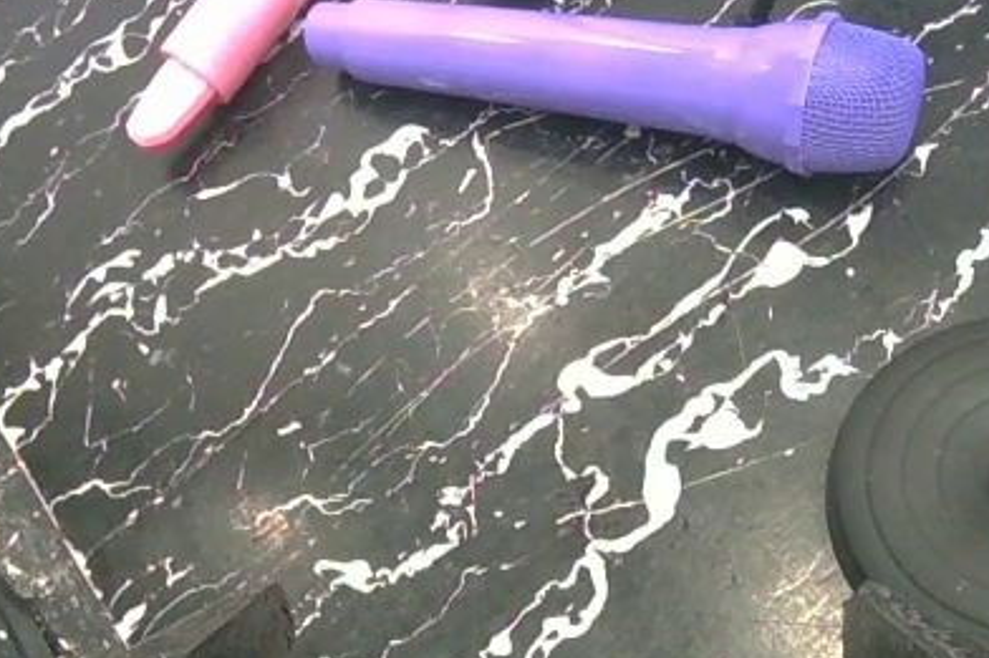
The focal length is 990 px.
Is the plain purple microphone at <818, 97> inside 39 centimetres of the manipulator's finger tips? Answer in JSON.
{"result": true}

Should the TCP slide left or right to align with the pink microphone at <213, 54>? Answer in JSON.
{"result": "left"}

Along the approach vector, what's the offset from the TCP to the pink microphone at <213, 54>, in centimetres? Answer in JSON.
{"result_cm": 30}

